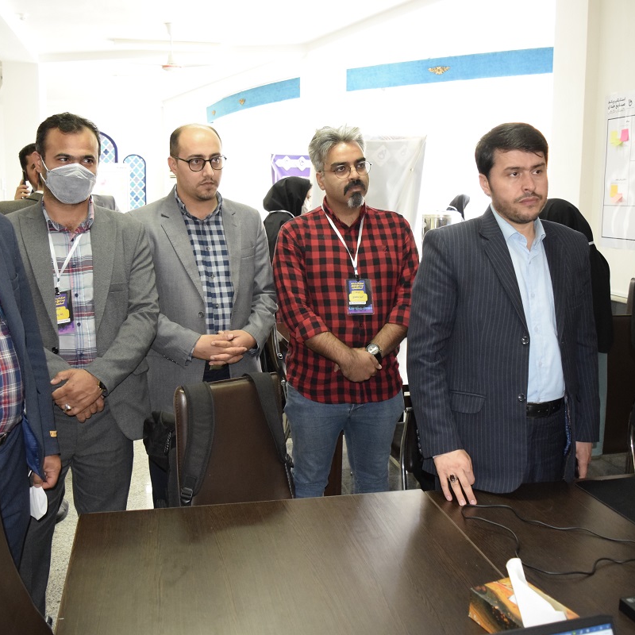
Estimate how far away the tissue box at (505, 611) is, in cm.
124.6
